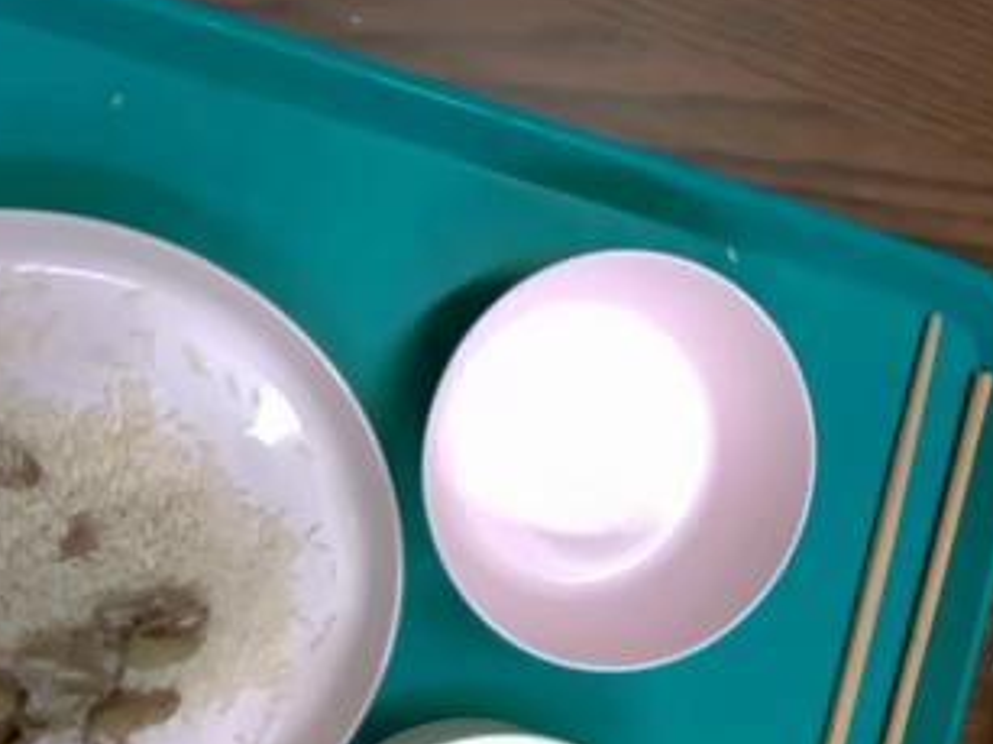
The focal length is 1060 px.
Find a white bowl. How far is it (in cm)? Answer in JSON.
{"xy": [616, 480], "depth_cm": 34.4}
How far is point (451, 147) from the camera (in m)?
0.309
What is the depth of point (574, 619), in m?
0.325
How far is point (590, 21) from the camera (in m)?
0.322
